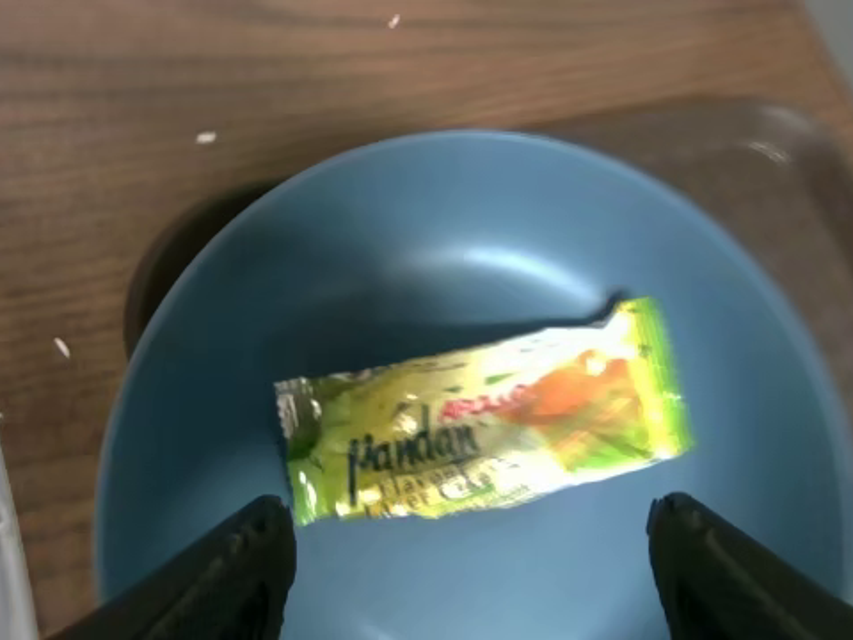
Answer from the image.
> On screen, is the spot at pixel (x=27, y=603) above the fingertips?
No.
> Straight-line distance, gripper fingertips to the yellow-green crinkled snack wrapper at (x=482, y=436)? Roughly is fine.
I estimate 0.08 meters.
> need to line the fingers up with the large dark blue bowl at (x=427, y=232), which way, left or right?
The answer is left.
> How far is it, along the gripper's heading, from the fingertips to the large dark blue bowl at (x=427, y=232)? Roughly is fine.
Approx. 0.12 meters.
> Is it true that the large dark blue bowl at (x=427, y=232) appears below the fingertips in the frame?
No.
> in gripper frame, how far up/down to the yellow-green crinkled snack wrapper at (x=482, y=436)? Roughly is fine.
Shift 0.04 meters down.
